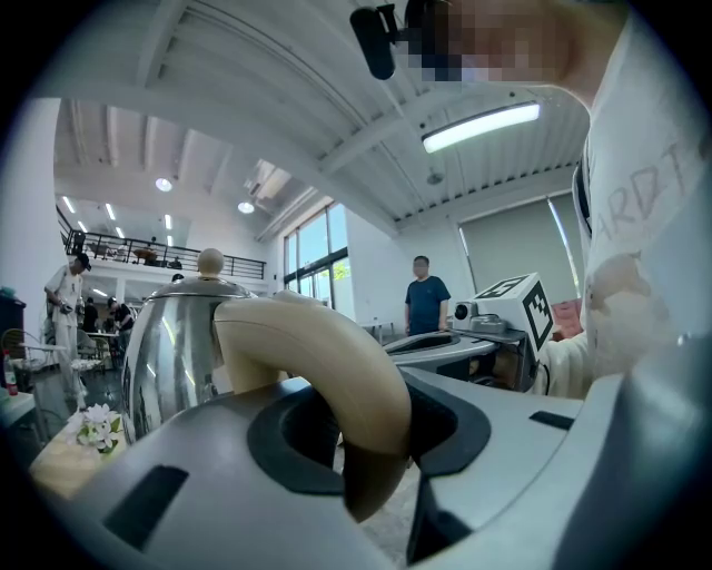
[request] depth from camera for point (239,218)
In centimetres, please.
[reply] 583.4 cm
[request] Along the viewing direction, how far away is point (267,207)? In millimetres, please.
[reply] 5364 mm
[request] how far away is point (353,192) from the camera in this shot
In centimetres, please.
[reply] 208.4 cm
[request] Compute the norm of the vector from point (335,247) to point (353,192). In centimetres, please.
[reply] 275.0 cm
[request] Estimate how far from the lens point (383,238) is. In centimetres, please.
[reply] 353.5 cm
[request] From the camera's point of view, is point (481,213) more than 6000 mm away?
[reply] no
